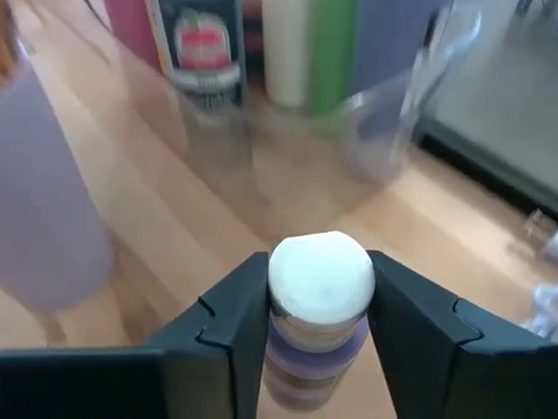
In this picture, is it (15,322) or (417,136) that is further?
(417,136)

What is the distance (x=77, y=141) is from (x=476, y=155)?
315 millimetres

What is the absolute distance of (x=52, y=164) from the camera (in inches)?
6.48

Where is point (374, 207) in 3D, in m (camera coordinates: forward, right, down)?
(0.266, 0.068, -0.001)

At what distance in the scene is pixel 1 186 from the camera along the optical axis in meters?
0.144

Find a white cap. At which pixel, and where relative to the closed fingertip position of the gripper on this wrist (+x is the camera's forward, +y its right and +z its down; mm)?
(320, 278), offset (-14, -3, -1)

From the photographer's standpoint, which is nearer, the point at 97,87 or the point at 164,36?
the point at 164,36

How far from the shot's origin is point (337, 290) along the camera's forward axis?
93 millimetres

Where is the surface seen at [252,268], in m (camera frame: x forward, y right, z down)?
(0.092, -0.006, 0.014)

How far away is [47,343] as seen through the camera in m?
0.206

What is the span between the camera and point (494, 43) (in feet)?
6.920

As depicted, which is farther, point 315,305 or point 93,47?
point 93,47

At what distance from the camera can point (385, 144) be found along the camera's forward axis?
0.226m

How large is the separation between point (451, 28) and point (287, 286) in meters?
0.178

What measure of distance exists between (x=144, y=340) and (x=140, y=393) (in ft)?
0.624

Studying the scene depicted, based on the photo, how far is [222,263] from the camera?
238mm

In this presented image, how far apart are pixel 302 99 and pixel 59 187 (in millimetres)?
205

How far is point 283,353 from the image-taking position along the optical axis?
0.345 feet

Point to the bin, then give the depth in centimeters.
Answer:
[384,116], 19.6 centimeters
